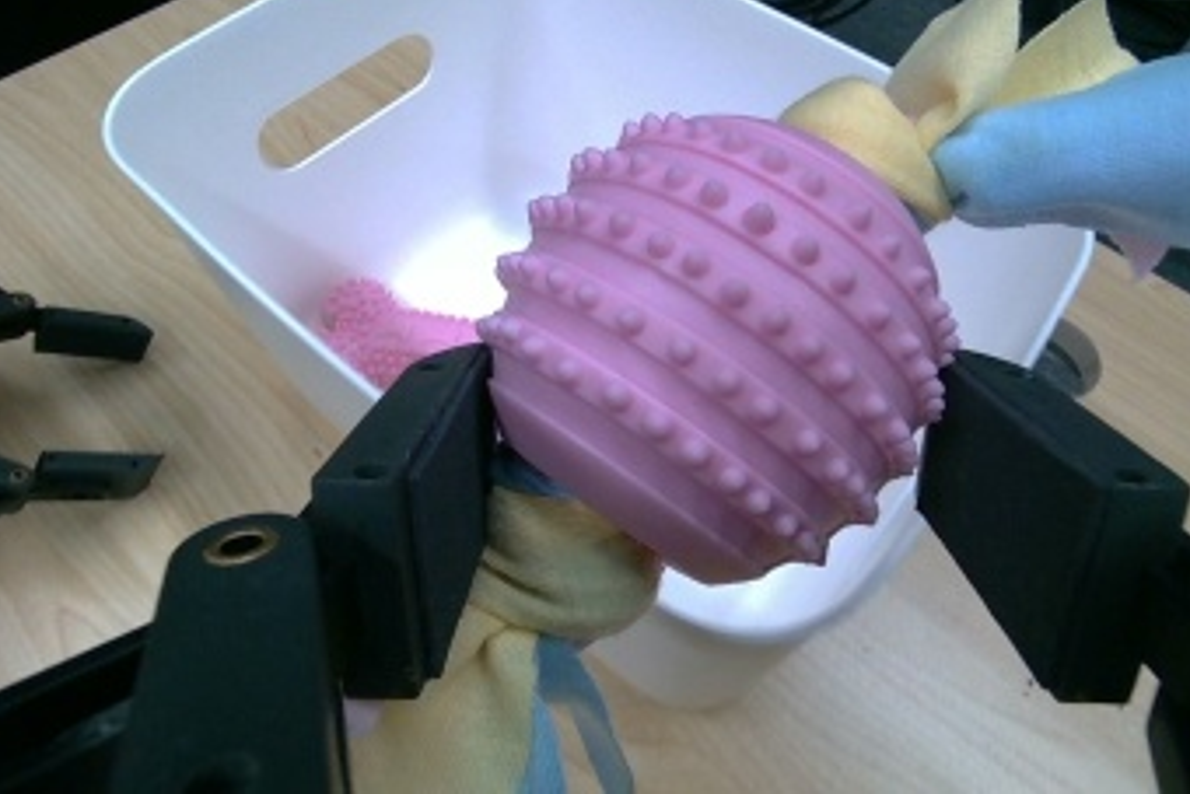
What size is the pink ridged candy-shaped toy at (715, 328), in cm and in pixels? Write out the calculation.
Real size ≈ 5.3 cm
Edges: (539, 201), (910, 470)
Apparent size = √((910 − 539)² + (470 − 201)²) = 458 px
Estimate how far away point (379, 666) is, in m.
0.070
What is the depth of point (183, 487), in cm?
31.7
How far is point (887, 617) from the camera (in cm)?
29.9
